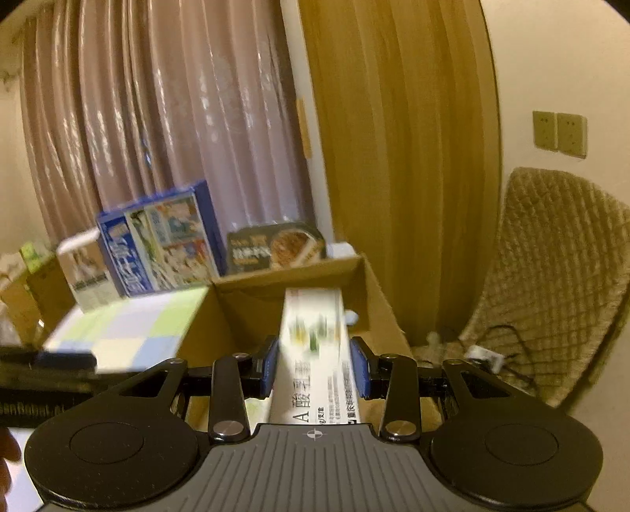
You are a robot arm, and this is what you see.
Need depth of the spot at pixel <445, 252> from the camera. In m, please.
approx. 0.787 meters

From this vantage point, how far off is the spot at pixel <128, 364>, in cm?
approx. 43.9 centimeters

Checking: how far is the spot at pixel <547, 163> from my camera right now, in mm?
approx. 491 millimeters

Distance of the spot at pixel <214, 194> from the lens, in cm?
approx. 147.6 centimeters

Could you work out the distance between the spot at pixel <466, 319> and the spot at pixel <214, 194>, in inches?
approx. 52.4 inches

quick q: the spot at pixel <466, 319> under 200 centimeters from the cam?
yep

